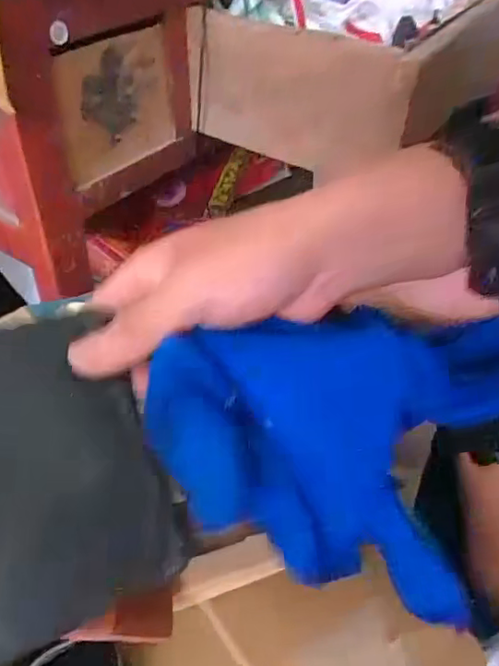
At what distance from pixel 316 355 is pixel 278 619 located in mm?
122

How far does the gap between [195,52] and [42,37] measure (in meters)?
0.144

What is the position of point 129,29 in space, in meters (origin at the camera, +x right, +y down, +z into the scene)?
(-0.099, -0.250, 0.452)

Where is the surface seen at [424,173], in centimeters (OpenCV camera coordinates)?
(7.9, -7.3, 26.2)

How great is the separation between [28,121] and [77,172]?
0.228 ft

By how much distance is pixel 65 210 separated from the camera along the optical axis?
1.562 feet

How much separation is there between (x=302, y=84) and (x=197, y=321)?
31.8cm

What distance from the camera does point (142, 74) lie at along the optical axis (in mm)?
491

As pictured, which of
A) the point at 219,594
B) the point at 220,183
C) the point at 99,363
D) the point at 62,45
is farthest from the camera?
the point at 220,183

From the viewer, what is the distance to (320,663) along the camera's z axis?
253 mm

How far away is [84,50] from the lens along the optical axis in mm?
428

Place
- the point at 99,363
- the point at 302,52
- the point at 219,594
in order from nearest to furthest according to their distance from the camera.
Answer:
1. the point at 99,363
2. the point at 219,594
3. the point at 302,52

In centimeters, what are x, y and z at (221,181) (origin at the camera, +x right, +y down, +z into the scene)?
(-3.8, -20.2, 74.6)

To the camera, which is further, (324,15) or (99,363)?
(324,15)

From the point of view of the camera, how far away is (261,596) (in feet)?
0.882

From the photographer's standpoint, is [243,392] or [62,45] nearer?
[243,392]

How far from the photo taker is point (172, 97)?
53.7 centimetres

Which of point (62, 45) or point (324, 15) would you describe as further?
point (324, 15)

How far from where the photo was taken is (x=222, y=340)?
0.244m

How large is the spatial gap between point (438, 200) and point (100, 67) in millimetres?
321

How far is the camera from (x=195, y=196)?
0.744 meters

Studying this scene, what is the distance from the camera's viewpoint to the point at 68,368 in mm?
235

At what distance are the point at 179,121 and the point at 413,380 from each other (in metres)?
0.390
